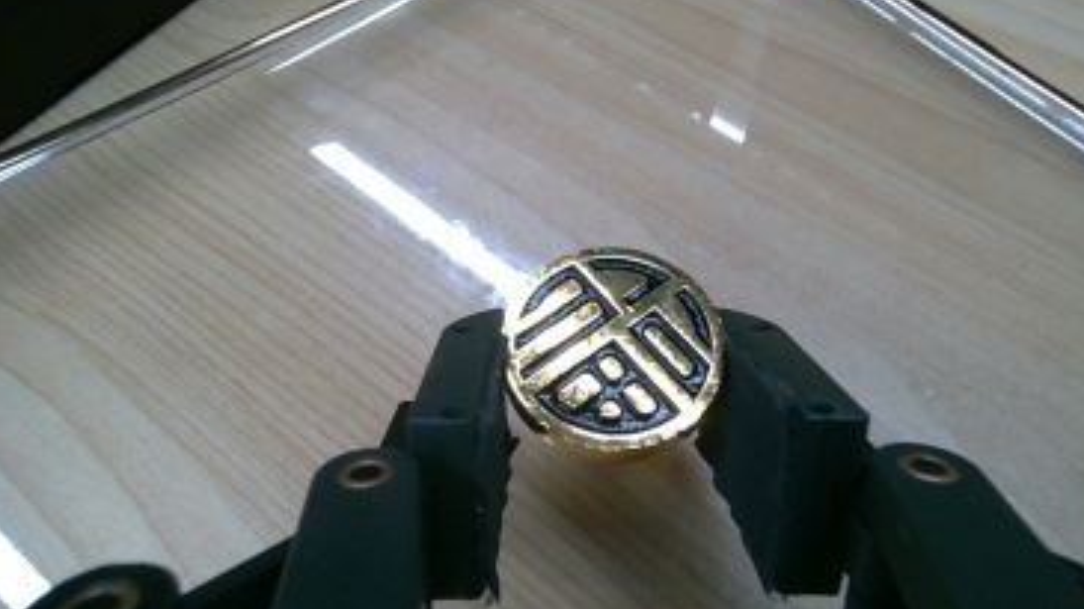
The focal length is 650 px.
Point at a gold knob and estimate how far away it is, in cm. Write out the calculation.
Position in the image: (610, 322)
Edge pixels: (509, 355), (720, 355)
Span in pixels = 720 - 509 = 211 px
Real span: about 2.8 cm
Distance from the camera = focal length * real span / span in pixels = 650 * 2.8 / 211 = 8.6 cm
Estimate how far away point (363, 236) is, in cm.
14.8
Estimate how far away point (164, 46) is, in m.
0.181
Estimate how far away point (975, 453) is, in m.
0.118
